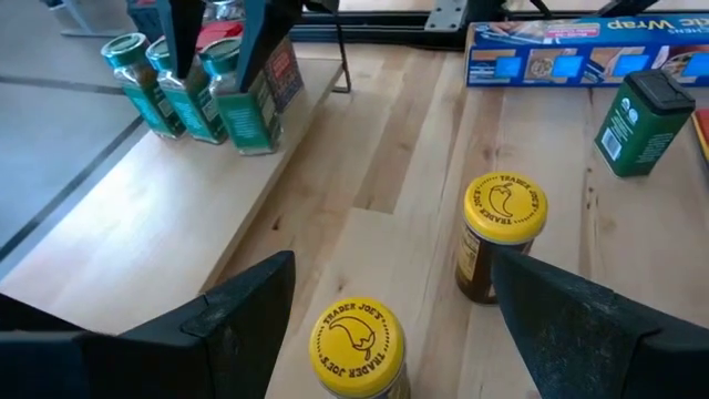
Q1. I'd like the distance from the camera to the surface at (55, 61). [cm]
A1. About 301.0 cm.

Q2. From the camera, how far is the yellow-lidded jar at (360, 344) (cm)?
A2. About 17.6 cm.

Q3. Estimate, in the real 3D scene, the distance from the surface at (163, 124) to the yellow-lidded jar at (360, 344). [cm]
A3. About 34.4 cm.

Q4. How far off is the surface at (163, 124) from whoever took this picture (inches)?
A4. About 15.5 in.

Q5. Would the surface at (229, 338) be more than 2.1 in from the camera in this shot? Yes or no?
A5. Yes.

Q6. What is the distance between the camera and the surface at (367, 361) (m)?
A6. About 0.170 m.

